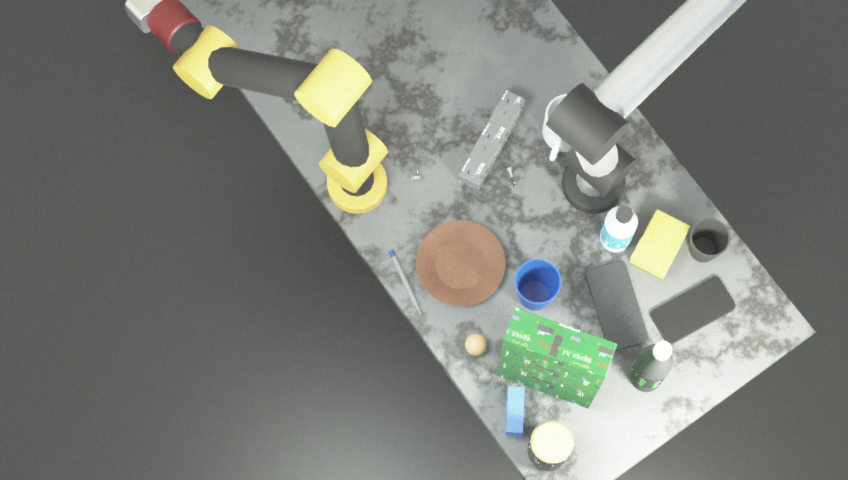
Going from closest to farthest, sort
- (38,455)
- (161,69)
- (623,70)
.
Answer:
(623,70)
(38,455)
(161,69)

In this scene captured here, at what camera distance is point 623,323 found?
2.98 meters

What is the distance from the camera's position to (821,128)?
158.38 inches

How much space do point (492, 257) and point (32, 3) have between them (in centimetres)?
169.6

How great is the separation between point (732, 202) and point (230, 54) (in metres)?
1.67

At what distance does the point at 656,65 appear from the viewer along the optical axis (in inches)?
101.05

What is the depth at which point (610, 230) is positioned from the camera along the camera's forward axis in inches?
115.01

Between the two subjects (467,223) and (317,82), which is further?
(467,223)

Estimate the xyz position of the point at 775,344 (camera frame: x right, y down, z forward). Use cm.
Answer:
(63.9, 19.0, 297.4)

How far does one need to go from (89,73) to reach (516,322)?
179.6 centimetres

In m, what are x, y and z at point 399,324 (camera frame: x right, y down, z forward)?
(-0.058, 0.201, 3.896)

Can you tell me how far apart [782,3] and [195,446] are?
1818 mm

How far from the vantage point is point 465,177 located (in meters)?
3.02

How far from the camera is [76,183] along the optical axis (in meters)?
4.00

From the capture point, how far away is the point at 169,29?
277.7cm

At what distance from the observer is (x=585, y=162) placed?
274.4cm

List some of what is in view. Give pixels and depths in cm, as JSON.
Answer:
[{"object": "box", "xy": [554, 358], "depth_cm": 265.8}, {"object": "ball", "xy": [476, 344], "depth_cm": 293.7}]

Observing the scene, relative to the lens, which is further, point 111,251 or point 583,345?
point 111,251
